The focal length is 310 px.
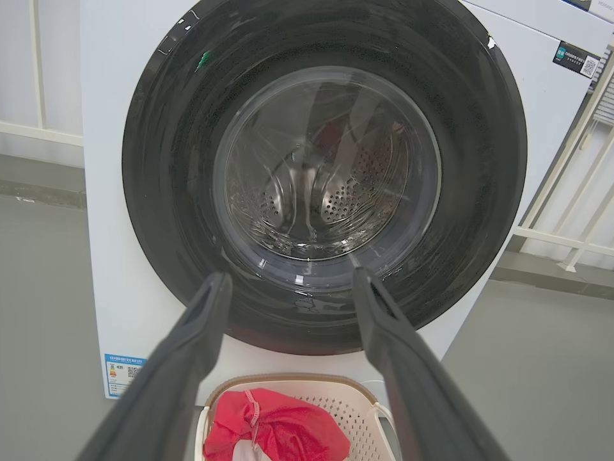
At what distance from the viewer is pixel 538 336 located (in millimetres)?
1009

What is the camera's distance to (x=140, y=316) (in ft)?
1.462

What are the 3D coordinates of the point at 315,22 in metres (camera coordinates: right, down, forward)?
(0.008, -0.193, 0.282)

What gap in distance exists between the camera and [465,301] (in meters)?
0.492

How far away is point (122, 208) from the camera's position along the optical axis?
1.209 ft

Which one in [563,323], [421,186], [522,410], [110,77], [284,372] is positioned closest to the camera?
[110,77]

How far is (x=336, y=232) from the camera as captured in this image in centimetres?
44.7

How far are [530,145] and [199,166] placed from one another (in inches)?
16.06

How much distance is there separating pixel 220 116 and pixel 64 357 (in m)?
0.558

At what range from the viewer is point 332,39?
0.977ft

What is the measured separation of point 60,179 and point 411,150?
1.119m

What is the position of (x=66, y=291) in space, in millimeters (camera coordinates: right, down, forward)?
(-560, 141, 703)

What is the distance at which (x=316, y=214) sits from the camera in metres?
0.430

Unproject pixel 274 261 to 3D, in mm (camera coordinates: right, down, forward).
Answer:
(-48, 44, 449)

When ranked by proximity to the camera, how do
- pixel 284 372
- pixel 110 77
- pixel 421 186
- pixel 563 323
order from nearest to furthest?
1. pixel 110 77
2. pixel 421 186
3. pixel 284 372
4. pixel 563 323

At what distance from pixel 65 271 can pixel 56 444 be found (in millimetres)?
450

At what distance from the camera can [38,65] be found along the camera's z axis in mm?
824

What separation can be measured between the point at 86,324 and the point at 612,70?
1586mm

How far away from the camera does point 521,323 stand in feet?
3.452

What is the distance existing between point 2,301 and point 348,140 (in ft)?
2.607

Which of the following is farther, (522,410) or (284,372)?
(522,410)

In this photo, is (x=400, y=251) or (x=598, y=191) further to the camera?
(x=598, y=191)

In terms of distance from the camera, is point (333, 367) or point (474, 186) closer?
point (474, 186)
